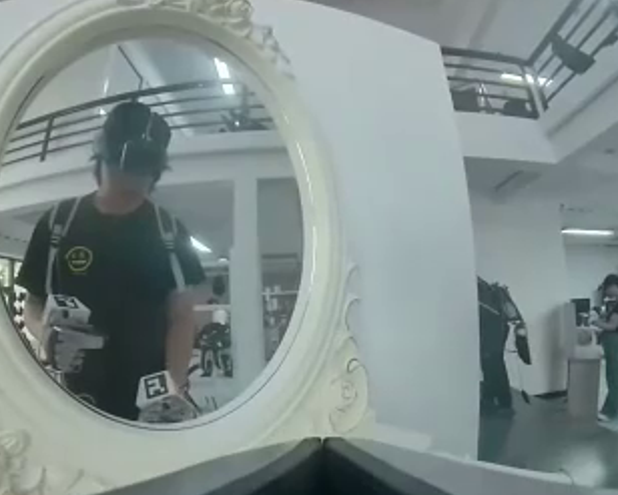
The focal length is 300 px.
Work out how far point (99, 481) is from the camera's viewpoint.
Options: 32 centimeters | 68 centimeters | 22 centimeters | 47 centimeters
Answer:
22 centimeters
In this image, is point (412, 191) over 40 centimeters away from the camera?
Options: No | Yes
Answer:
Yes
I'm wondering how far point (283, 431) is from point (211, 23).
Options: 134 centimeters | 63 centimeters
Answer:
63 centimeters
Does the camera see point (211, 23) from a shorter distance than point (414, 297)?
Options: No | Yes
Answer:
Yes
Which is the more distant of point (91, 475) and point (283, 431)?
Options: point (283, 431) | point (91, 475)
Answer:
point (283, 431)
